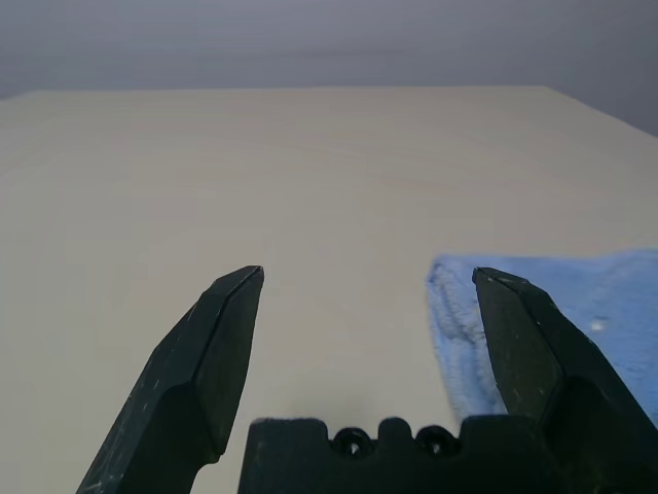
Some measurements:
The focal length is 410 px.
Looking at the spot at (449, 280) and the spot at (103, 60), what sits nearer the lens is the spot at (449, 280).
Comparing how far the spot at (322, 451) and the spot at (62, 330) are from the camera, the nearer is the spot at (322, 451).
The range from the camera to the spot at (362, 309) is 24.1 cm.
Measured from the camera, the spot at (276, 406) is 18.3 cm away.
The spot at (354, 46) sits 73.5 cm from the camera.
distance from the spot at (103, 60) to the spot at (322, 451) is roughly 88.5 cm
